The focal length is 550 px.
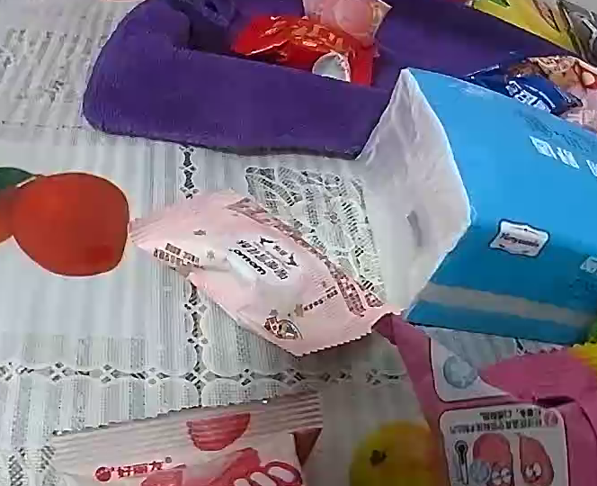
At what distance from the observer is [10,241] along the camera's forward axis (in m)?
0.167

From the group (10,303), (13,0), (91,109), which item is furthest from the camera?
(13,0)

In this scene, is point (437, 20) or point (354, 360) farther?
point (437, 20)

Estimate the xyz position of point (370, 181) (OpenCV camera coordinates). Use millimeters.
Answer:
(30, -26, 227)

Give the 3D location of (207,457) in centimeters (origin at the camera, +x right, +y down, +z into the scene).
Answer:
(-1.9, 4.5, 10.9)

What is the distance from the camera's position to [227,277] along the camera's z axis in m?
0.158

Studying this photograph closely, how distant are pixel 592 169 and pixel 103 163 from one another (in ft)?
0.611

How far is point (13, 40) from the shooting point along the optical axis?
10.34 inches

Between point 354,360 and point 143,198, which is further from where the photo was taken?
point 143,198

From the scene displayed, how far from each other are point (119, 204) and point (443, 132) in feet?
0.374

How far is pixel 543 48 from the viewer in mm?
414

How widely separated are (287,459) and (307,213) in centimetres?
11.6

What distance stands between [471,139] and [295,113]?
0.077 metres

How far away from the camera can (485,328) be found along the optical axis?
191 mm

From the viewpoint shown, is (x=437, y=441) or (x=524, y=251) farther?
(x=524, y=251)

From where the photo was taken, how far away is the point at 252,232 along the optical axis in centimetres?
17.4

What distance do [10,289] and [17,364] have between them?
0.092 feet

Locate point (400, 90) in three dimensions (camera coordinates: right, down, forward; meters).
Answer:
(0.040, -0.061, 0.209)

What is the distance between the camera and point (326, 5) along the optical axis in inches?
11.39

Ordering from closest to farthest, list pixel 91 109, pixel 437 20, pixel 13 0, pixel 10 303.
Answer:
pixel 10 303
pixel 91 109
pixel 13 0
pixel 437 20

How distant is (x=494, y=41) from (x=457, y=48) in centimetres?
4.1

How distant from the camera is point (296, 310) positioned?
0.160 metres

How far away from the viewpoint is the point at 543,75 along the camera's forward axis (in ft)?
1.104
